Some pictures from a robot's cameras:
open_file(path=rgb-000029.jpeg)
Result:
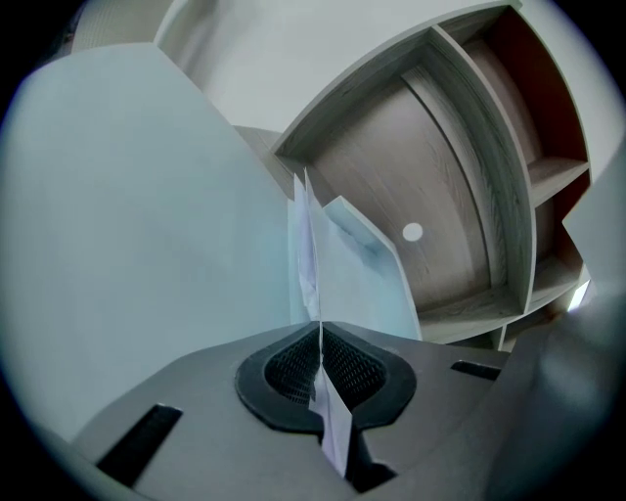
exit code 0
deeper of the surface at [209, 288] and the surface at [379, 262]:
The surface at [379, 262]
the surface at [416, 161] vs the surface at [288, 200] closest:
The surface at [288, 200]
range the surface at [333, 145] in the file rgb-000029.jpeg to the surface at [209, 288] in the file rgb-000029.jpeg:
35.1 cm
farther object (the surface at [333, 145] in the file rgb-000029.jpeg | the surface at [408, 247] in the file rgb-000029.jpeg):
The surface at [408, 247] in the file rgb-000029.jpeg
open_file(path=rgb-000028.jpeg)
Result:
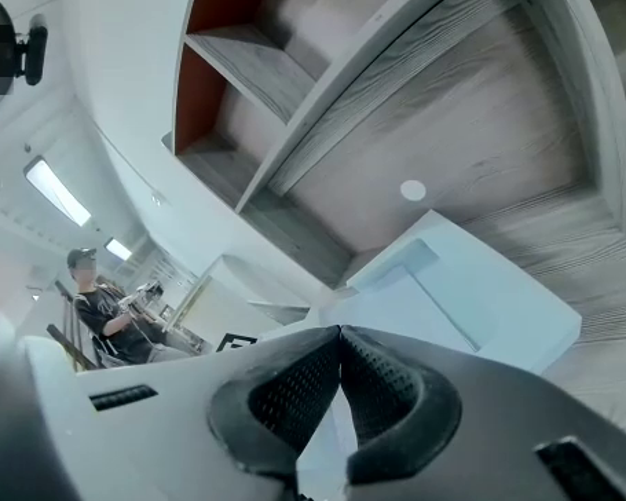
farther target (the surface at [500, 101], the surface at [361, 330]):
The surface at [500, 101]
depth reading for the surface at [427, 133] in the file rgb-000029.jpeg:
20.4 cm
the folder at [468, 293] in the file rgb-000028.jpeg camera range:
22.7 cm
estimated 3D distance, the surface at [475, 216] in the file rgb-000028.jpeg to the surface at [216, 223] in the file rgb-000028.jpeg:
111.2 cm
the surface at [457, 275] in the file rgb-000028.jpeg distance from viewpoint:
25.4 cm
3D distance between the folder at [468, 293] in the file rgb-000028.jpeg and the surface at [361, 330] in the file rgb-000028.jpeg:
21.5 cm
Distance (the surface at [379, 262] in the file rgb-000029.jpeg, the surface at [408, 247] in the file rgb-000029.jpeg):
11.1 cm
